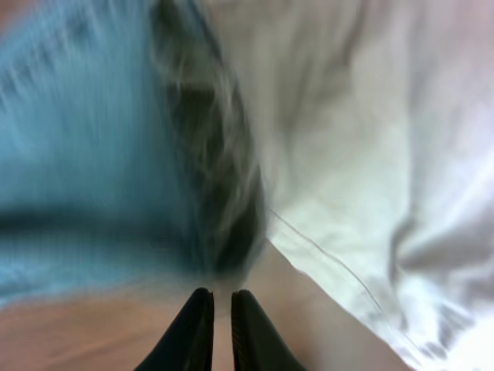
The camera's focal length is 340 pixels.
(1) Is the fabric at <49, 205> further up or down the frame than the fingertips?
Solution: Up.
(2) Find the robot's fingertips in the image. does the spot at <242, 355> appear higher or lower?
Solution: Lower.
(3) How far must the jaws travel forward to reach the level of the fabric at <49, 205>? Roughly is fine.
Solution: 10 cm.
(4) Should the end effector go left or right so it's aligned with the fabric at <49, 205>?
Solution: Left.
